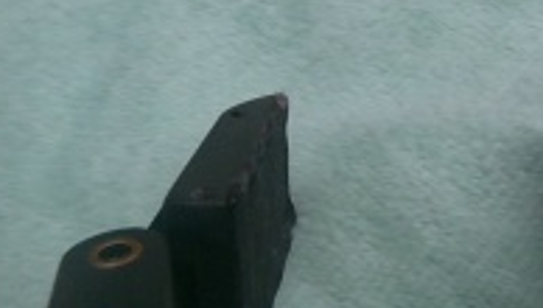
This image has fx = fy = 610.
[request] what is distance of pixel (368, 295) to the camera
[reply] Approx. 113 mm
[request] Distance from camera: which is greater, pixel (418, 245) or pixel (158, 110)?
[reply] Pixel (158, 110)
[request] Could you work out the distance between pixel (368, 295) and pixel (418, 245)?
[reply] Approx. 13 mm
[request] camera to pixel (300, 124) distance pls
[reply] Approx. 133 mm
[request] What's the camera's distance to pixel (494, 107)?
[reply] Approx. 125 mm
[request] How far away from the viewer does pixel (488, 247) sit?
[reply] Approx. 112 mm
